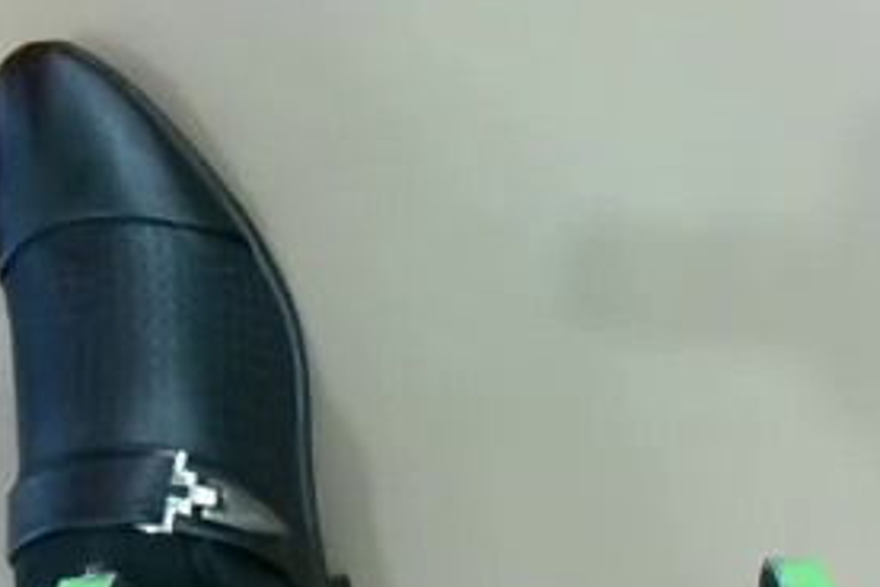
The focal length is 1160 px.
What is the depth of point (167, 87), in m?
0.383
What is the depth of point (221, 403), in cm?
33.9
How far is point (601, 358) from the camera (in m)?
0.353
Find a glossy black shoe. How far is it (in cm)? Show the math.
Position in the image: (154, 330)
Endpoints: (14, 488), (307, 422)
Apparent span = √((307 - 14)² + (488 - 422)²) = 300 px
Physical span ≈ 9.3 cm
Distance from the camera = focal length × physical span / apparent span = 1160 × 9.3 / 300 = 36.0 cm
